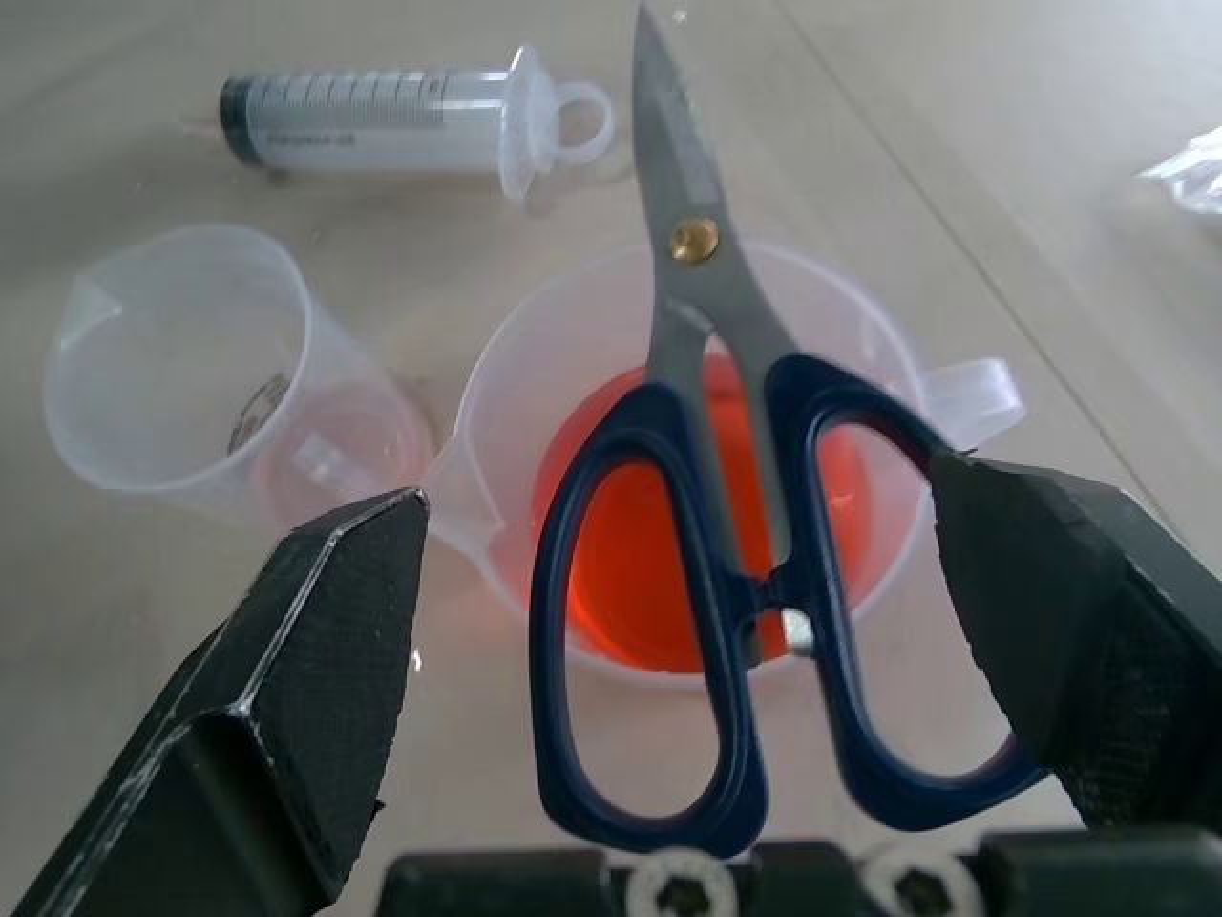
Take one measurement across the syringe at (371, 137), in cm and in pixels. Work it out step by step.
Physical size ~ 14.7 cm
Edge pixels: (235, 152), (612, 112)
Size in pixels = sqrt((612 - 235)**2 + (152 - 112)**2) = 379 px
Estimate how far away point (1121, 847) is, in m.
0.046
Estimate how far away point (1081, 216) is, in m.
0.245
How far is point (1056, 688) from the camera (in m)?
0.072
